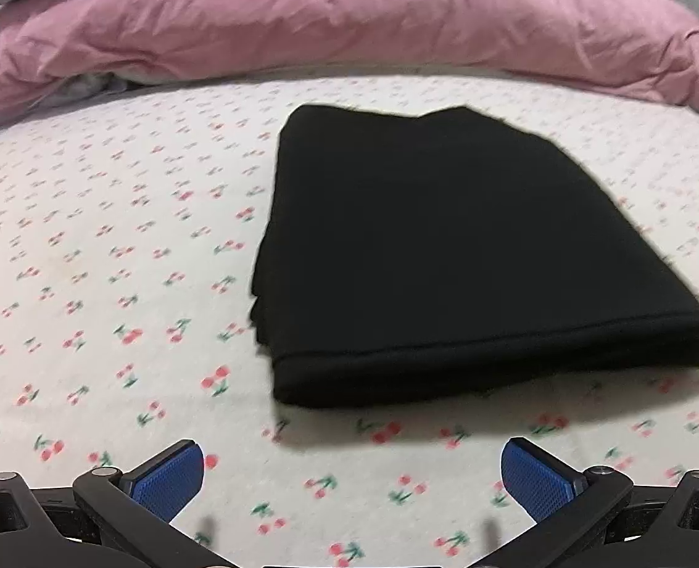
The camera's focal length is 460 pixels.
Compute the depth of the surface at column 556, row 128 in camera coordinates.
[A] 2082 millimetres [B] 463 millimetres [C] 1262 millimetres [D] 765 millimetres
B
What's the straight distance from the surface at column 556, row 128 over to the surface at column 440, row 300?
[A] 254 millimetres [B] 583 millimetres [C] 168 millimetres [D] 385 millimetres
D
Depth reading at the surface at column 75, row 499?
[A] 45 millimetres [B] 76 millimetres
B
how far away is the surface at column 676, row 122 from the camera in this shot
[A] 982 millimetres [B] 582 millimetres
B
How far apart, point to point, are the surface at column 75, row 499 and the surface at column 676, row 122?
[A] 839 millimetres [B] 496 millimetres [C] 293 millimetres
A
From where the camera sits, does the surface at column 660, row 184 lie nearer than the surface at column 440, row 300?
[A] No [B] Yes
A
